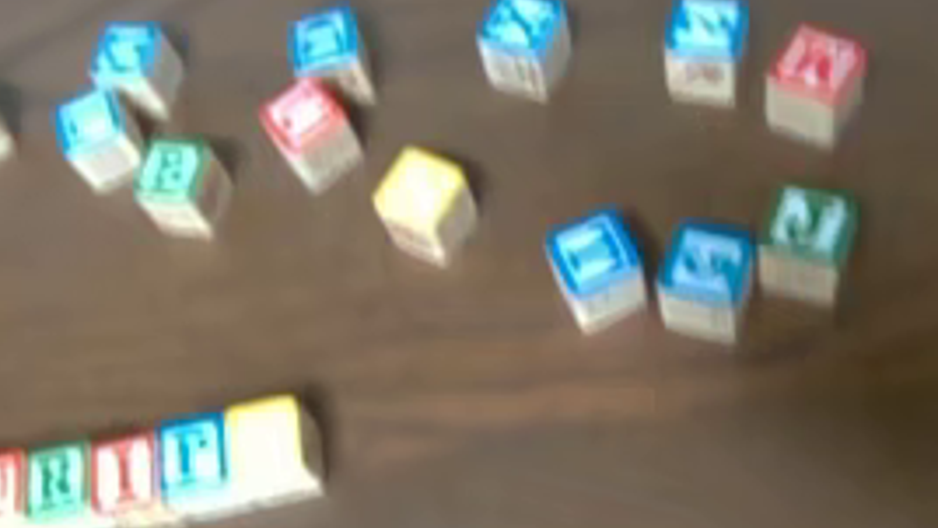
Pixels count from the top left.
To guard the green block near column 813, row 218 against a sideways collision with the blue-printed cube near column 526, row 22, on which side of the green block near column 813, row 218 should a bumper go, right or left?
Left

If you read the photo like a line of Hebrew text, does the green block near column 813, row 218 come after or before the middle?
Before

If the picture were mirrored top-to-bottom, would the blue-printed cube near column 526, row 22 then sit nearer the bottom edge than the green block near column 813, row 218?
Yes

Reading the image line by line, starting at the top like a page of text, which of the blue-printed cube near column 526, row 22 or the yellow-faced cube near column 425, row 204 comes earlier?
The blue-printed cube

